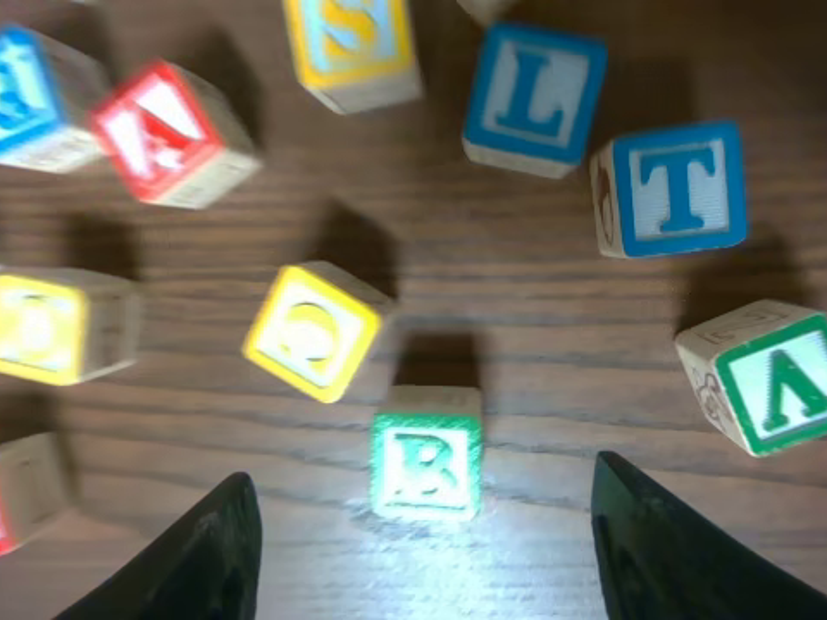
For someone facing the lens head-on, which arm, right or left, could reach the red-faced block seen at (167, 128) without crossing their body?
Right.

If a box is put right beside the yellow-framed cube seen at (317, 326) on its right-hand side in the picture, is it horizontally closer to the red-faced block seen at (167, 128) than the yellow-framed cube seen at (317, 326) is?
No.

